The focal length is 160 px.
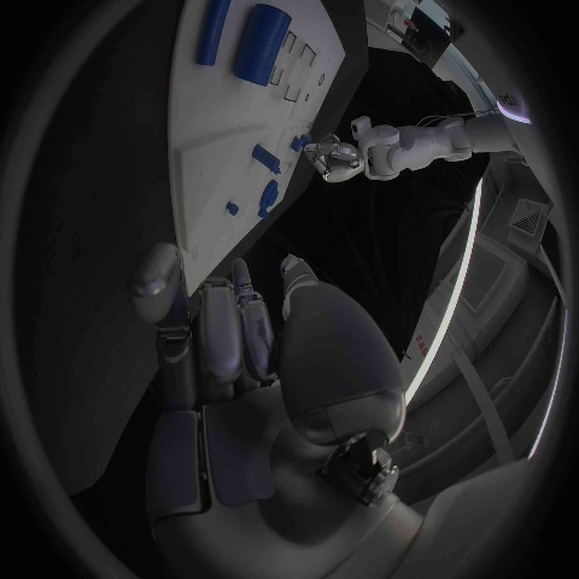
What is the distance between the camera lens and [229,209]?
20.4 centimetres

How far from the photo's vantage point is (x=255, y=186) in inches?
9.86

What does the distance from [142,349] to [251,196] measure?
0.28 metres

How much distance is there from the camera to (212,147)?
121 millimetres

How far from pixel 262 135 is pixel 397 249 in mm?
931

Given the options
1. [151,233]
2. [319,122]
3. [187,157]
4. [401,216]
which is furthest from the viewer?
[401,216]

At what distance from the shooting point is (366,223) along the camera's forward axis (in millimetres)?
768

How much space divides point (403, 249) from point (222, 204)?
1.01 meters

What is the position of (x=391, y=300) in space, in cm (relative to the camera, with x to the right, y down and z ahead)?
(66.7, 6.0, 89.0)

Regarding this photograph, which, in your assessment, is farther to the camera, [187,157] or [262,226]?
[262,226]

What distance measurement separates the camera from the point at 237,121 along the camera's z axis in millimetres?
138

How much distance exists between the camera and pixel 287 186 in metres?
0.47

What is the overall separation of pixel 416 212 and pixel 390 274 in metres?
0.37

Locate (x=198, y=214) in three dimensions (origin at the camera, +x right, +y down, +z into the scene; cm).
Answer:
(-9.6, -6.7, 15.9)

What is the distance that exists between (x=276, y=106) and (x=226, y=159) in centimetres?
10.9

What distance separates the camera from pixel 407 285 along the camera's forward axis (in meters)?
0.88

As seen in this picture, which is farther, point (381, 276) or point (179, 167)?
point (381, 276)

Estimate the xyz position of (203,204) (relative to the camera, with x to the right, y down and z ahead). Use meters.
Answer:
(-0.090, -0.075, 0.158)

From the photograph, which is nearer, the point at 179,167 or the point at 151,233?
the point at 179,167

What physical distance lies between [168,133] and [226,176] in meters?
0.08

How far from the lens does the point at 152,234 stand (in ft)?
0.44

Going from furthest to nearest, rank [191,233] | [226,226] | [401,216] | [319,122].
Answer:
[401,216] → [319,122] → [226,226] → [191,233]

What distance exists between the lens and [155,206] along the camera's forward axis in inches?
4.76
